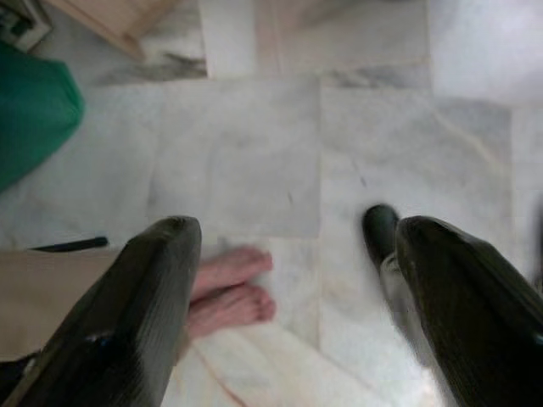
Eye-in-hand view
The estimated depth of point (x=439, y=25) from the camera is 62.4 centimetres.
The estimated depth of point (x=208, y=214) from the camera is 72.3 centimetres.
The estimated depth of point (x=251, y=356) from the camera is 67.9 centimetres.
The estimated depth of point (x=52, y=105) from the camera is 80.1 centimetres.
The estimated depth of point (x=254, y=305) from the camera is 59.0 centimetres.
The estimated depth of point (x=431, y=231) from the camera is 8.5 centimetres.
